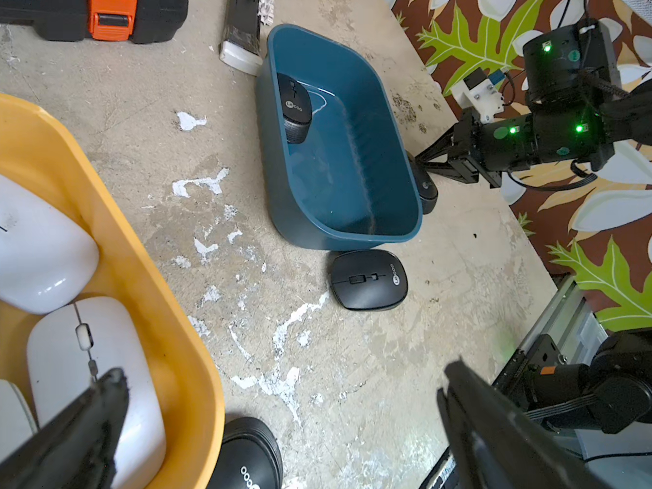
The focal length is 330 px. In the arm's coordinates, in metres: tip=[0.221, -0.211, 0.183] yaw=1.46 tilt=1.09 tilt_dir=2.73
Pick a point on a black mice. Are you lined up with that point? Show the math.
Black mice: pixel (368, 274)
Spot straight below the gripper: (175, 400)
Offset right in the picture ≈ 0.170 m
Offset up in the picture ≈ 0.105 m
Picture right, in the arm's axes = (cos(yaw), sin(yaw)) = (cos(1.46), sin(1.46)) = (0.111, 0.994)
Picture up, in the arm's axes = (-sin(yaw), cos(yaw)) = (-0.994, 0.111)
Move = offset right * picture right + offset up * picture up = 0.170 * (0.111, 0.994) + 0.105 * (-0.994, 0.111) = (-0.085, 0.181) m
Goal = tip + move = (0.221, -0.211) + (-0.085, 0.181) = (0.136, -0.030) m
Distance to move = sqrt((-0.085)^2 + 0.181^2) = 0.200 m
Lined up (within 0.02 m)? 0.200 >= 0.02, so no
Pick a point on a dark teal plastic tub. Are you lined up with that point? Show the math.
Dark teal plastic tub: pixel (342, 193)
Spot straight below the gripper: (175, 400)
Offset right in the picture ≈ 0.164 m
Offset up in the picture ≈ 0.207 m
Picture right, in the arm's axes = (cos(yaw), sin(yaw)) = (cos(1.46), sin(1.46)) = (0.111, 0.994)
Picture up, in the arm's axes = (-sin(yaw), cos(yaw)) = (-0.994, 0.111)
Move = offset right * picture right + offset up * picture up = 0.164 * (0.111, 0.994) + 0.207 * (-0.994, 0.111) = (-0.188, 0.186) m
Goal = tip + move = (0.221, -0.211) + (-0.188, 0.186) = (0.033, -0.025) m
Distance to move = sqrt((-0.188)^2 + 0.186^2) = 0.264 m
Lined up (within 0.02 m)? 0.264 >= 0.02, so no
